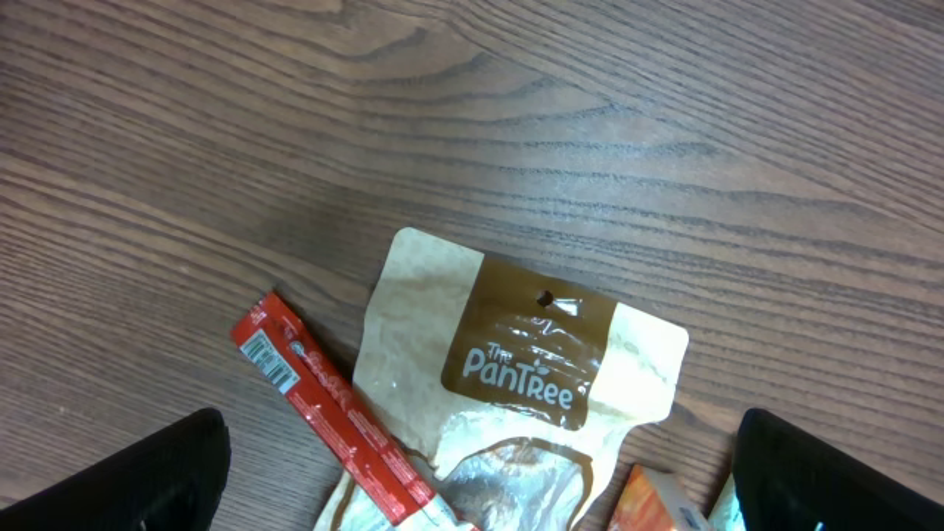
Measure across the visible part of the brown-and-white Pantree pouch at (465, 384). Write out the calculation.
Physical size ≈ 13.7 cm
Endpoints: (361, 349), (623, 439)
Size in pixels = sqrt((623 - 361)^2 + (439 - 349)^2) = 277 px
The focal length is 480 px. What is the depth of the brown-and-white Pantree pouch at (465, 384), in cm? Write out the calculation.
Distance from the camera = focal length * physical size / size in pixels = 480 * 13.7 / 277 = 23.7 cm
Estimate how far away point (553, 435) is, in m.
0.221
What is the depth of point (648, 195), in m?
0.231
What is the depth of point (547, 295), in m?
0.227
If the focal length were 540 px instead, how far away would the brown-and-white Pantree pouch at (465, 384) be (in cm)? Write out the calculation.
Distance from the camera = focal length * physical size / size in pixels = 540 * 13.7 / 277 = 26.7 cm
